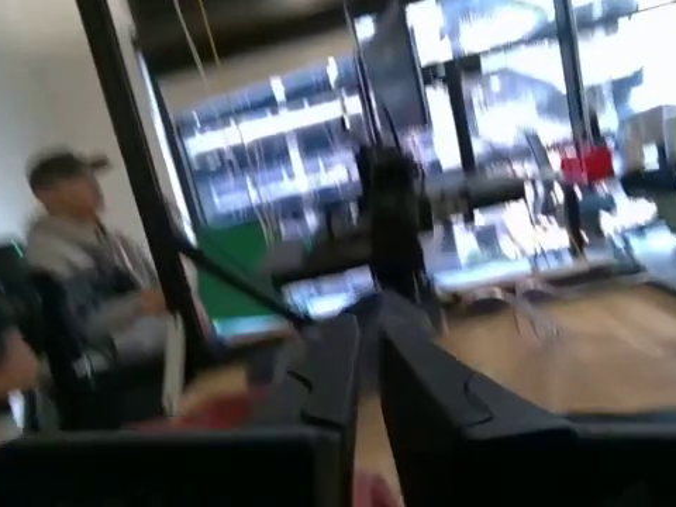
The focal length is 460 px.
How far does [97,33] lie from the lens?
656 millimetres

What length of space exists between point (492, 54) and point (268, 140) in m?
1.586

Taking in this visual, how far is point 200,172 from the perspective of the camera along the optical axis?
11.010 feet

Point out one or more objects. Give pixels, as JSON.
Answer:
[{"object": "cap", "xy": [62, 168]}]

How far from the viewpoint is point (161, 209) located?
712 millimetres

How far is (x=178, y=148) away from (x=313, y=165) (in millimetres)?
1022

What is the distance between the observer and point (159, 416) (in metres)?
0.653

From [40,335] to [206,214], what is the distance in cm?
270.3

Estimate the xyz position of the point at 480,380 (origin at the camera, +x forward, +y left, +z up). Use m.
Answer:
(0.071, -0.022, -0.020)

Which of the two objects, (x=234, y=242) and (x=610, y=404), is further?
(x=234, y=242)

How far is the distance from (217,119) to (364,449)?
10.445 feet

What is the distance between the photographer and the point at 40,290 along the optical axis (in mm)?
777

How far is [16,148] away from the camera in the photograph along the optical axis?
2.273 metres

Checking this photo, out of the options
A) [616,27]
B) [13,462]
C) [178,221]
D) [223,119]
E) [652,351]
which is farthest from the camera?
[223,119]

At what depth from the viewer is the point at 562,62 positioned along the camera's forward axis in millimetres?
2832

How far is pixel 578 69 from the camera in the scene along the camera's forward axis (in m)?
2.824

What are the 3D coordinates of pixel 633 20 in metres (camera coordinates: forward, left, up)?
(2.739, -1.762, 1.394)

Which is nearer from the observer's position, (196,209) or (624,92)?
(624,92)
